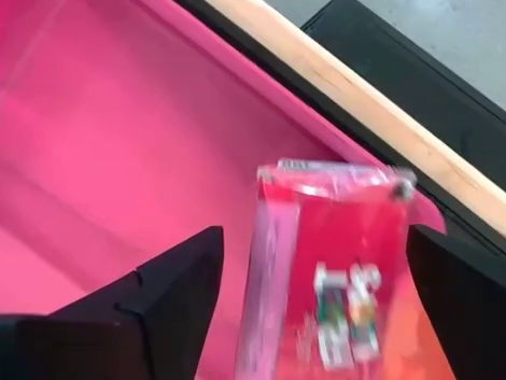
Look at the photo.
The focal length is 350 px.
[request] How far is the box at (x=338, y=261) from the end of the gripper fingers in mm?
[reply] 17
